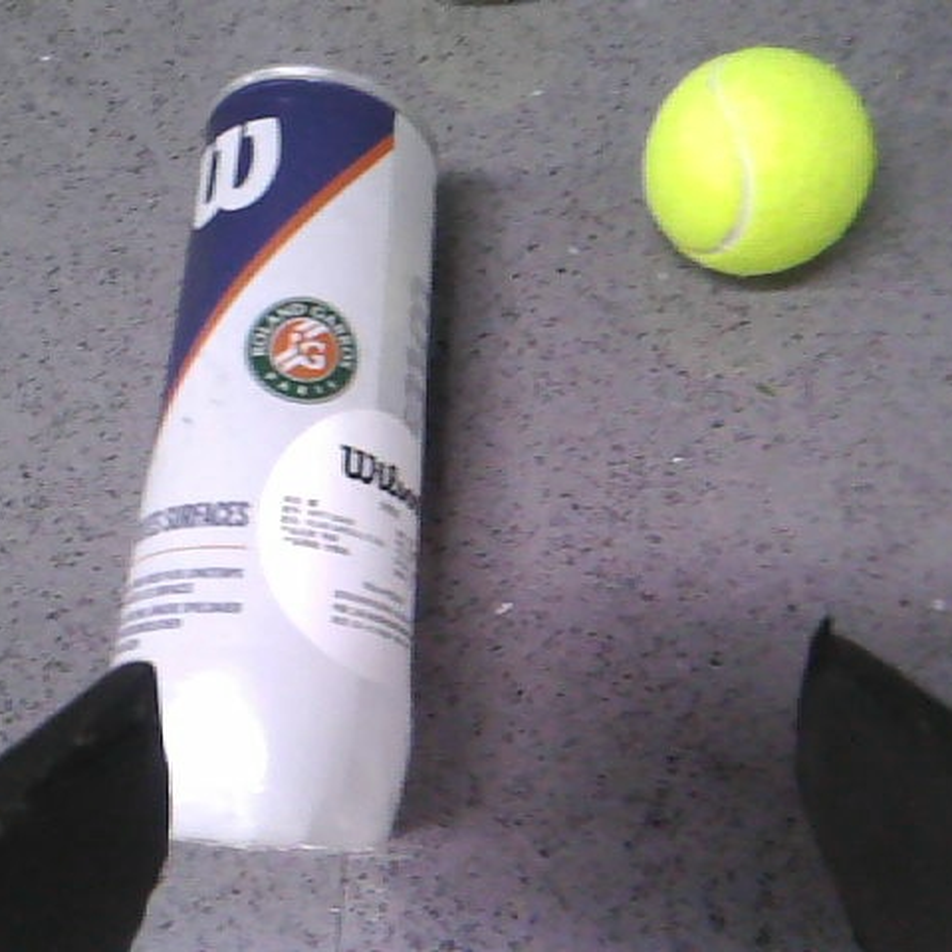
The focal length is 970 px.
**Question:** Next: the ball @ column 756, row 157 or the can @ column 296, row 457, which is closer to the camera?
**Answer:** The can is nearer.

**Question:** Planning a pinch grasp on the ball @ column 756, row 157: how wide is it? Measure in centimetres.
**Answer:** About 6.3 centimetres.

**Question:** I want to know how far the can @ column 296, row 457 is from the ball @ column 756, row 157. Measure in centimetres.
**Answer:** About 14.5 centimetres apart.

